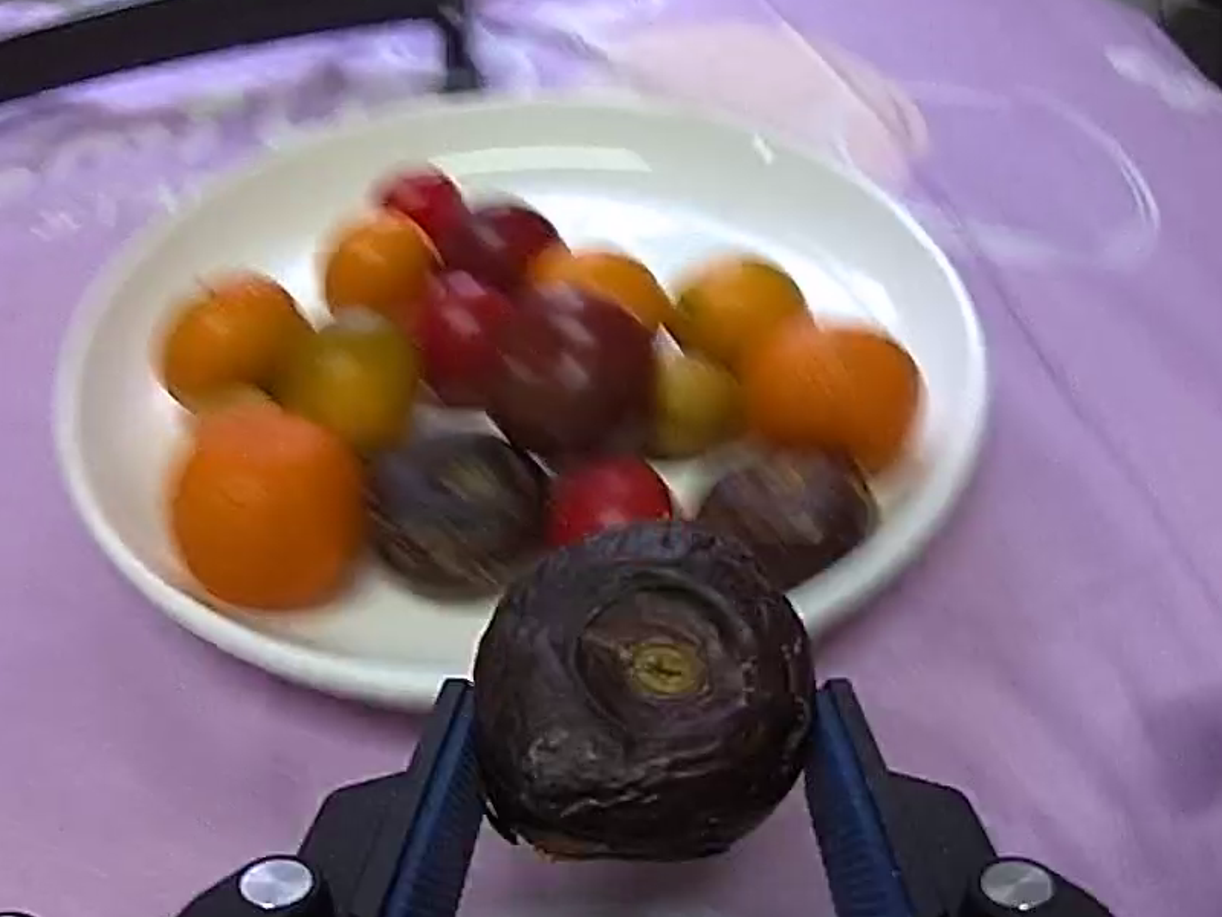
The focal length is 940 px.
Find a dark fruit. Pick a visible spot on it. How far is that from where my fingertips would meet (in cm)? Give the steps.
Where the fingertips would meet: pixel (640, 721), depth: about 13.1 cm
Dark fruit: pixel (646, 712), depth: about 10.7 cm
Forward = object depth - fingertip depth = 10.7 - 13.1 = -2.4 cm
Right of the fingertips: about 0.1 cm
Down from the fingertips: about -0.7 cm
Straight-line distance = sqrt(forward^2 + right^2 + down^2) = sqrt((-2.4)^2 + 0.1^2 + (-0.7)^2) = 2.5 cm
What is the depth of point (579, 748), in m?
0.10
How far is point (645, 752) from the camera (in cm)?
10.4
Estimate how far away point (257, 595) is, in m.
0.19
